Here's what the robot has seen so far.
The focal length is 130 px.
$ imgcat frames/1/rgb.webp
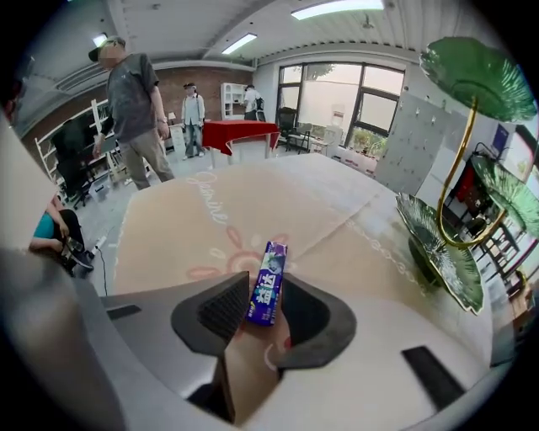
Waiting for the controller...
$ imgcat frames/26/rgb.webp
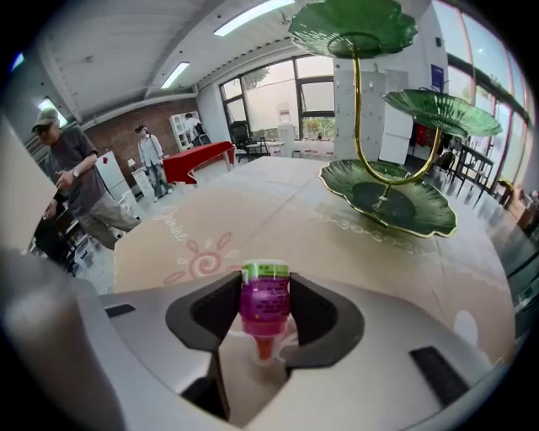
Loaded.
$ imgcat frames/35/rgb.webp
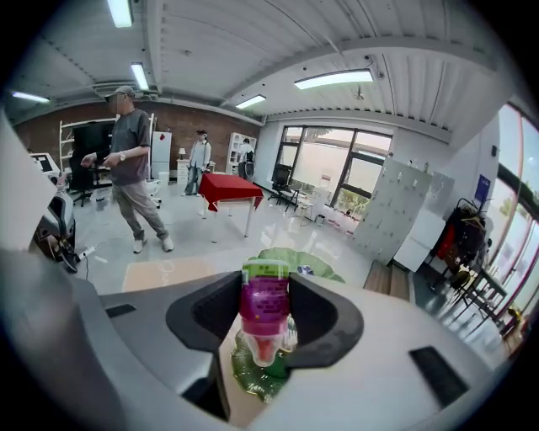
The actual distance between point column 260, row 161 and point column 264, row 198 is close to 195.1 cm.
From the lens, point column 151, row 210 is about 105.4 cm away.
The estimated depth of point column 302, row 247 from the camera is 201.8 cm.
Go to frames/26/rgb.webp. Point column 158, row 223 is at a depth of 23.7 cm.
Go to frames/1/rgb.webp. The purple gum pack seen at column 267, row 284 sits 11.2 cm from the camera.
